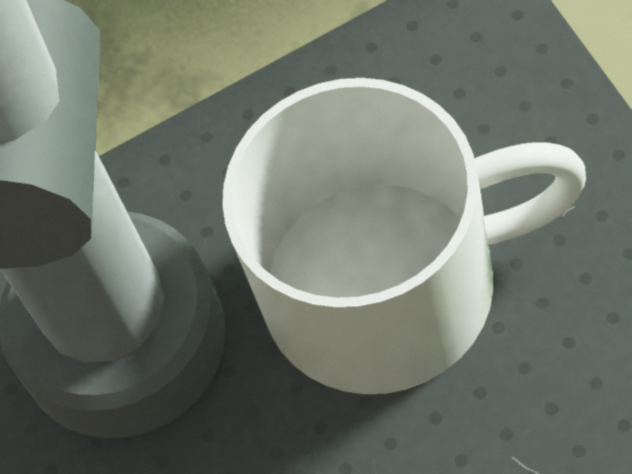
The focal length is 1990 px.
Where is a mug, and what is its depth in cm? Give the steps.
Position in the image: (372, 226)
Endpoints: (251, 127), (490, 299)
Span in the image = √((490 − 251)² + (299 − 127)²) = 294 px
Physical span ≈ 10.5 cm
Depth = focal length × physical span / span in the image = 1990 × 10.5 / 294 = 71.1 cm
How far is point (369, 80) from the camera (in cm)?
66.2
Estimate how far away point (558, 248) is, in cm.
70.8
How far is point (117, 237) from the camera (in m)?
0.625
